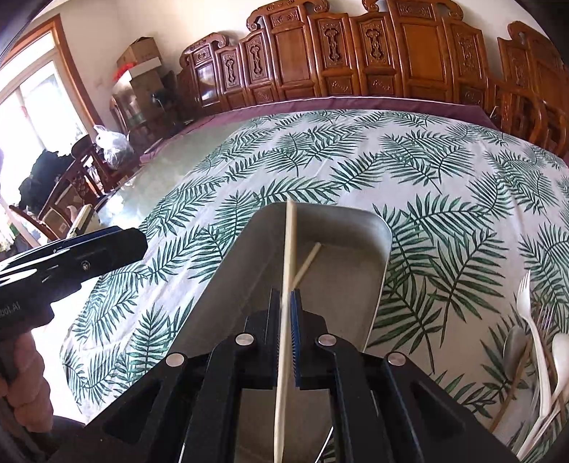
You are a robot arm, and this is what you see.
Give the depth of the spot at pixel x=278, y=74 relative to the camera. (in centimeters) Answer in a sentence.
The depth at the spot at pixel x=278, y=74 is 107.6 centimeters.

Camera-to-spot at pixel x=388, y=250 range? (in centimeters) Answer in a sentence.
In camera coordinates, the spot at pixel x=388, y=250 has a depth of 14.7 centimeters.

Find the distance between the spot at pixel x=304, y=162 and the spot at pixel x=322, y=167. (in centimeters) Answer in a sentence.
From the spot at pixel x=304, y=162 to the spot at pixel x=322, y=167 it is 3.8 centimeters.

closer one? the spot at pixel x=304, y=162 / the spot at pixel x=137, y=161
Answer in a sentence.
Between the spot at pixel x=304, y=162 and the spot at pixel x=137, y=161, the one that comes first in depth is the spot at pixel x=304, y=162.

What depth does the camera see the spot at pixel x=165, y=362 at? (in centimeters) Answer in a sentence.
The image puts the spot at pixel x=165, y=362 at a depth of 6.1 centimeters.

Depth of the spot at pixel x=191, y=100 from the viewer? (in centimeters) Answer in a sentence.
Looking through the camera, the spot at pixel x=191, y=100 is about 146.5 centimeters away.

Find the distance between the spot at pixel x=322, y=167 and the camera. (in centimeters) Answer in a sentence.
The spot at pixel x=322, y=167 has a depth from the camera of 32.7 centimeters.

